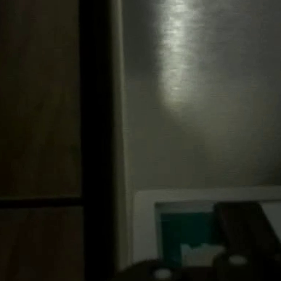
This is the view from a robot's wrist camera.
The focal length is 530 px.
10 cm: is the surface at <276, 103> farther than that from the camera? yes
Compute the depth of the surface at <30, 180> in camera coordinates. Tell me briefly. It's about 22.1 cm away.
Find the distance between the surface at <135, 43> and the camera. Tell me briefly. Looks like 22.6 cm.
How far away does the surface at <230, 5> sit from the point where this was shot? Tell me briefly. 23.9 cm, roughly.
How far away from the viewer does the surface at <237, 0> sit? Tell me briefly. It's 24.0 cm away.
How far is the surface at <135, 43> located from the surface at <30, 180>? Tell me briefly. It comes to 7.2 cm.
